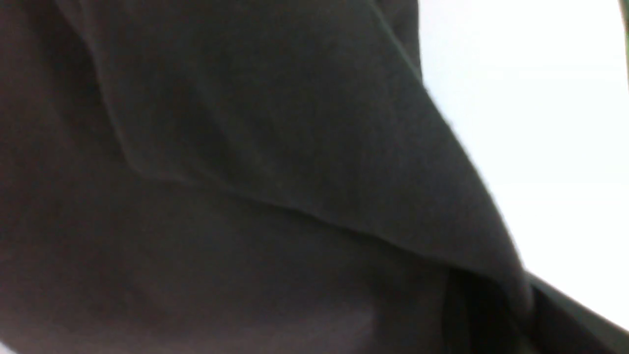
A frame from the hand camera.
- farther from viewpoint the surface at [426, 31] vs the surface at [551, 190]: The surface at [551, 190]
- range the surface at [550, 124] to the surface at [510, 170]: 4 cm
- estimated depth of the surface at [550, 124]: 27 cm
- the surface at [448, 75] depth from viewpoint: 24 cm
